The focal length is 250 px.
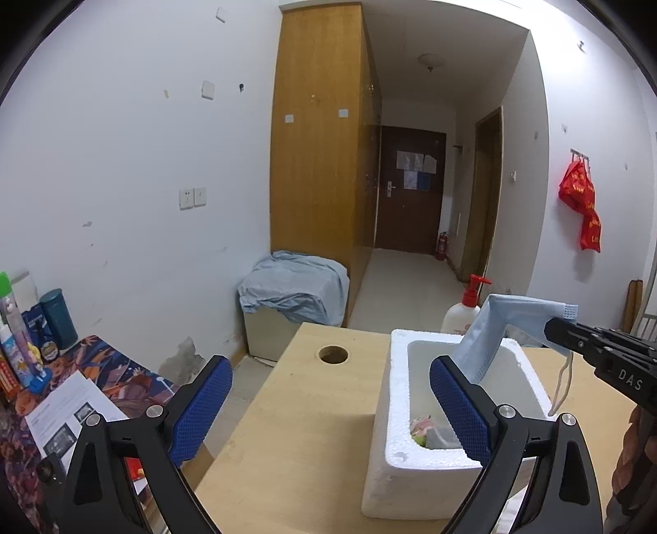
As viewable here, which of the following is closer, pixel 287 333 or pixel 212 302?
pixel 212 302

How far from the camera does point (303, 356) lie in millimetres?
492

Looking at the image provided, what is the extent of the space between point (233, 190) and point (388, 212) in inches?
123.16

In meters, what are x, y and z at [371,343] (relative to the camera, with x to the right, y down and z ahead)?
(0.091, 0.127, 0.543)

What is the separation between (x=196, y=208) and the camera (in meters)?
0.979

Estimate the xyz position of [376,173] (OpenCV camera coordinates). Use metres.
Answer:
(0.616, -1.496, 3.083)

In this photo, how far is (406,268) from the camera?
10.780 ft

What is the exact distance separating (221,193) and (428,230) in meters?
3.476

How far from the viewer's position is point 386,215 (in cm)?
392.2

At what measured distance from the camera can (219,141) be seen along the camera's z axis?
100.6 cm

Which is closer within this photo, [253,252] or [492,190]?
[253,252]

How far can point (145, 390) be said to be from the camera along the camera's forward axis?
34.3cm

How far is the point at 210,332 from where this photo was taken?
3.944 ft

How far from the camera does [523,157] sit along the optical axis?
1315mm

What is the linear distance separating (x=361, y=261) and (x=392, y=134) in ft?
8.176

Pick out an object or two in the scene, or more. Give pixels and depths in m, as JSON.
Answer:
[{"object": "mask", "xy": [493, 333], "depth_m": 0.187}, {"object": "side desk", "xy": [123, 378], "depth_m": 0.352}, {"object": "box", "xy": [394, 411], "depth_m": 0.183}]

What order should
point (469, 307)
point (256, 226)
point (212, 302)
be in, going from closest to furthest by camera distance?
point (469, 307), point (212, 302), point (256, 226)

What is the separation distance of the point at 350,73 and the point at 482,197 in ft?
6.817
